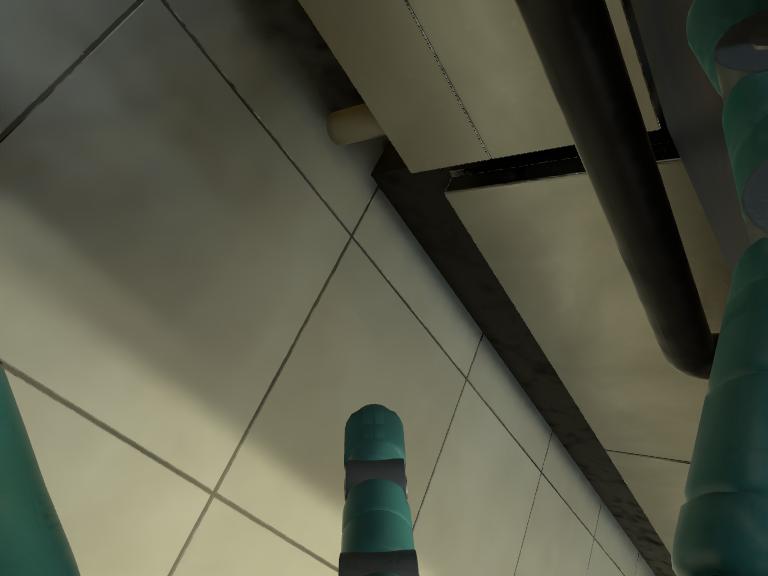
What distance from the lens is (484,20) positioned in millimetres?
491

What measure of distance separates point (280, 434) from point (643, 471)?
0.687m

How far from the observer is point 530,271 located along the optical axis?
71.0 cm

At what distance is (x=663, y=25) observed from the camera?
0.293 meters

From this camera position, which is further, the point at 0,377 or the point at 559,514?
the point at 559,514

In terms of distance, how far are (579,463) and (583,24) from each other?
127.2cm

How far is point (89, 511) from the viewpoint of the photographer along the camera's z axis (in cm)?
49.1

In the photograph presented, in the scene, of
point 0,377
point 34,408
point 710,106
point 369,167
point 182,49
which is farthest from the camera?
point 369,167

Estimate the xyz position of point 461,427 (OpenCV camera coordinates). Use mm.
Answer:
(118, 212, 929)

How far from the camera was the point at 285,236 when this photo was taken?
0.661m

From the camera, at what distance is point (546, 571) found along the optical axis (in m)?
1.150

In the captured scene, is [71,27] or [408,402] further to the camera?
[408,402]

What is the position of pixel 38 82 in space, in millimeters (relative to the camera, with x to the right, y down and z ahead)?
(-265, -158, 469)

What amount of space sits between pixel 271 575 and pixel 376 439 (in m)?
0.539

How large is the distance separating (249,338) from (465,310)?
1.376ft

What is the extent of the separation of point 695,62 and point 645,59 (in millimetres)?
275

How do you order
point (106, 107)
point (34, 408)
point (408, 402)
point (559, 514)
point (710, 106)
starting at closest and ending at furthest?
point (710, 106)
point (34, 408)
point (106, 107)
point (408, 402)
point (559, 514)

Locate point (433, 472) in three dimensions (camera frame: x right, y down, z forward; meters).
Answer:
(0.071, 0.263, 0.871)

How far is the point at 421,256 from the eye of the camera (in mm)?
858

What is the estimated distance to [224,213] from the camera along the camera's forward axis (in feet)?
1.968

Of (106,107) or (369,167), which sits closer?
(106,107)

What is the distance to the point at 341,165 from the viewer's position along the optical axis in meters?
0.733
